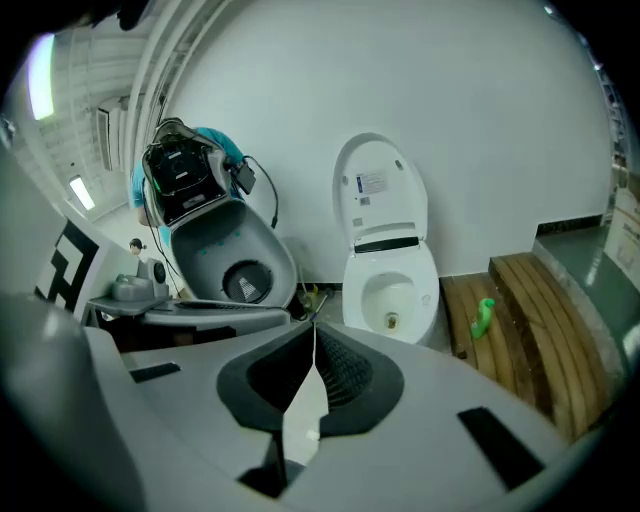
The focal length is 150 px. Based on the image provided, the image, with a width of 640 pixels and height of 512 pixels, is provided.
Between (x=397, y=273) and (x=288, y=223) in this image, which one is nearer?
(x=397, y=273)

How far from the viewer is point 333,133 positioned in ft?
2.04

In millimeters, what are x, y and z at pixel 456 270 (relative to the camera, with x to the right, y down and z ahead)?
(843, 101, 752)

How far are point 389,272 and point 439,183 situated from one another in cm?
49.8

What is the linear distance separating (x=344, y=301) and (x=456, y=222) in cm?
71.5

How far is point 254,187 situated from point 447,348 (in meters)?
1.49

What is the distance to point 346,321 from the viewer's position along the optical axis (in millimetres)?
487

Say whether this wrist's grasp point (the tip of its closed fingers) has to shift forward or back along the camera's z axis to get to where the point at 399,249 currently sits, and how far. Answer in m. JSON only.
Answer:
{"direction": "forward", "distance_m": 0.511}

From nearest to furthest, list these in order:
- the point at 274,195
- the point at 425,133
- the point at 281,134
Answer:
1. the point at 425,133
2. the point at 281,134
3. the point at 274,195

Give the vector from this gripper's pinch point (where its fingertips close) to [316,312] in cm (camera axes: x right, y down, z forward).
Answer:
(-2.6, 37.7, 96.7)

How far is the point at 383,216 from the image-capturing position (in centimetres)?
67.5

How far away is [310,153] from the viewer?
71.3cm

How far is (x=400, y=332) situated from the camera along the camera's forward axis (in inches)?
14.95

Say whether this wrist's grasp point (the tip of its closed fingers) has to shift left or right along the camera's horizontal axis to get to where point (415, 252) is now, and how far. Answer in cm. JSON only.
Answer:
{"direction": "right", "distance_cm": 41.1}

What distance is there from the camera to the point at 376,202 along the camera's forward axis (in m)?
0.67

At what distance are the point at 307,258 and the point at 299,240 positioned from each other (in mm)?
156

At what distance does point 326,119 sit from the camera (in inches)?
23.35

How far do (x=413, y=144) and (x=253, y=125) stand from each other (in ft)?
2.96

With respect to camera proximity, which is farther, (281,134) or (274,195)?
(274,195)

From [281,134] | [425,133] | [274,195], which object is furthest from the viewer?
[274,195]

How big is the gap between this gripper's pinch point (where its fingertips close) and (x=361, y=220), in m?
0.69

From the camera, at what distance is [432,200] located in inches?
24.70

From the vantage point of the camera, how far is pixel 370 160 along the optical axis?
61.3 cm

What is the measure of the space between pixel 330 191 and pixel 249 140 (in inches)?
25.01

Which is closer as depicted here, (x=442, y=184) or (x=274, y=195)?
(x=442, y=184)

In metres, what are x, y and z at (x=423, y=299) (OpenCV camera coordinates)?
(0.333, 0.147, 0.426)

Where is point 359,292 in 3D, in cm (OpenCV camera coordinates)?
(15.1, 15.0, 57.1)
